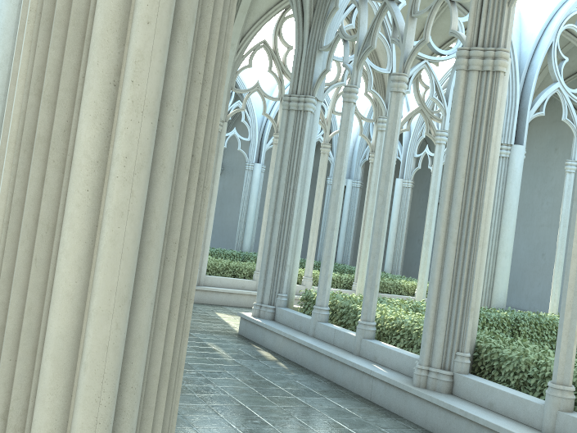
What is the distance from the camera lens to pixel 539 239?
23937 mm

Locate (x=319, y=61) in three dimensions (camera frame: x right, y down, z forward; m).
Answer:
(0.52, -2.57, 11.96)

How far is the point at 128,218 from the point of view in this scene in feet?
7.40

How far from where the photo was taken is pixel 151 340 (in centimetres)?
247

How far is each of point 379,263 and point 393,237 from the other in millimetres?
14654

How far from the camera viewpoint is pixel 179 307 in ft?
8.56

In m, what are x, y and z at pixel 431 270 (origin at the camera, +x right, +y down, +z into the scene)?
(1.55, 0.58, 7.86)

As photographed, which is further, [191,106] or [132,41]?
[191,106]

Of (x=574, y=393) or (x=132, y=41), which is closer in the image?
(x=132, y=41)

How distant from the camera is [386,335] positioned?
9.76 m

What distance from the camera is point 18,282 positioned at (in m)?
2.34

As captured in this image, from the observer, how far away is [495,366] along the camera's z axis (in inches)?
302

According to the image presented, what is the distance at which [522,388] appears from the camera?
7323 mm

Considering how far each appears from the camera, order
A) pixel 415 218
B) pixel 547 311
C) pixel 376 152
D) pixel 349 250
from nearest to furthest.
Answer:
pixel 376 152 < pixel 547 311 < pixel 349 250 < pixel 415 218

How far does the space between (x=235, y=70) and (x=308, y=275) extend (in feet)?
16.9

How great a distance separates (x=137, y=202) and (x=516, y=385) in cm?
611

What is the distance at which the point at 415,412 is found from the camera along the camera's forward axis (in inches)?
302

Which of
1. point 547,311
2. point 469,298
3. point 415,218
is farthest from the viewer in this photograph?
point 415,218

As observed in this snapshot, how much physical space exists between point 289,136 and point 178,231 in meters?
9.57

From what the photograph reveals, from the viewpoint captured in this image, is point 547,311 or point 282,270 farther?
point 547,311

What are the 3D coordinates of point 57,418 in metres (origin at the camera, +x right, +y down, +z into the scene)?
(-0.71, 0.62, 2.28)

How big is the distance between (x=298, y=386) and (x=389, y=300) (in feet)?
11.6

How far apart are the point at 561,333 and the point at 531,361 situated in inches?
36.3
